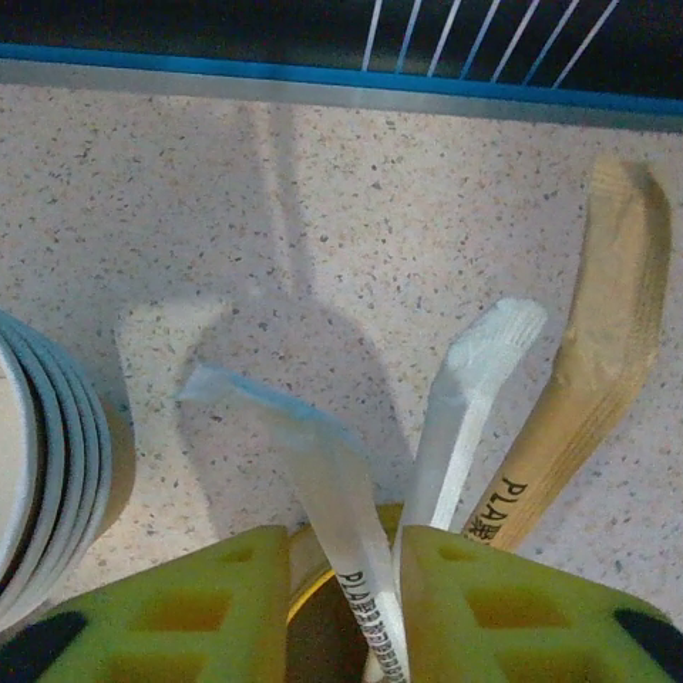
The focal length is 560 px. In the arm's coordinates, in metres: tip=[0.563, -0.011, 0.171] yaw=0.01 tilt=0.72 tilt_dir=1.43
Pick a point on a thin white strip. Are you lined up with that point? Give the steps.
Thin white strip: at (595, 32)
Where the gripper would land if it went straight down: (341, 551)
Error right in the image ≈ 0.146 m
Error up in the image ≈ 0.234 m
Image right, in the arm's axes = (cos(yaw), sin(yaw)) = (cos(0.01), sin(0.01)) = (1.000, 0.010)
Image up, in the arm's axes = (-sin(yaw), cos(yaw)) = (-0.010, 1.000)
Move = error right · image right + error up · image up = 0.146 · (1.000, 0.010) + 0.234 · (-0.010, 1.000) = (0.144, 0.235) m
Goal = tip + move = (0.563, -0.011) + (0.144, 0.235) = (0.707, 0.224) m
Length of the move = √(0.144² + 0.235²) = 0.276 m
Lined up (within 0.02 m)? 0.276 ≥ 0.02, so no
